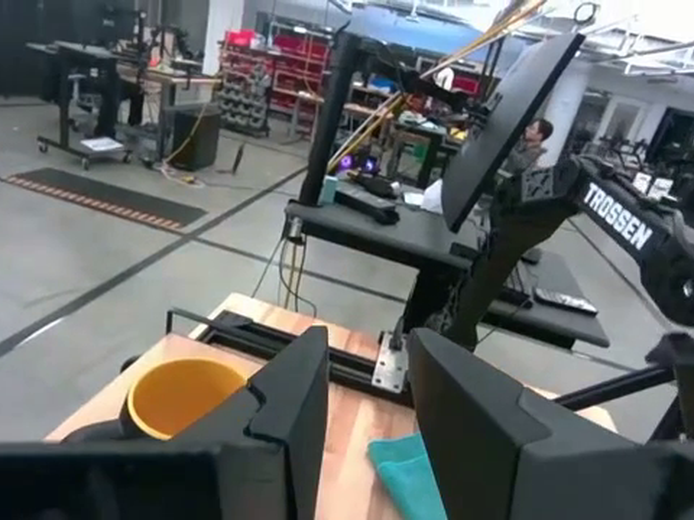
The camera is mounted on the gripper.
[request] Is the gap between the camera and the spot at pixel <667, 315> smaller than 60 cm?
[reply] yes
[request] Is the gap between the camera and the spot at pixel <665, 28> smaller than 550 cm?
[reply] yes
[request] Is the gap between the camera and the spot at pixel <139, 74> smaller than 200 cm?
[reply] no
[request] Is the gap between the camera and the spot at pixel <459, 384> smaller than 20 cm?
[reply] yes
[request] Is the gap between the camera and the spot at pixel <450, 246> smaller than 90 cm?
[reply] no
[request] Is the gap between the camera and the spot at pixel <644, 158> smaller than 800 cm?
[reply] yes
